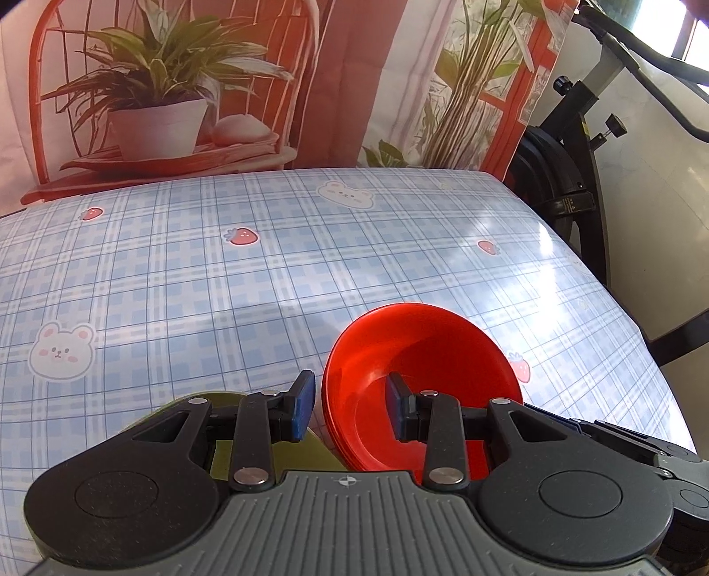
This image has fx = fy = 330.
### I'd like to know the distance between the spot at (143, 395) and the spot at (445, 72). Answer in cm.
~60.3 centimeters

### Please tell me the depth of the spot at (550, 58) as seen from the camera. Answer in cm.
~45.5 centimeters

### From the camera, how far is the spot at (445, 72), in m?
~0.449 meters

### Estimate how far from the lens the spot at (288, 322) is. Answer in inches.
~9.6 inches

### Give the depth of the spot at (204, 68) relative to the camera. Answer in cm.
~32.4 centimeters

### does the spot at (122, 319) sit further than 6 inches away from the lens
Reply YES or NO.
YES

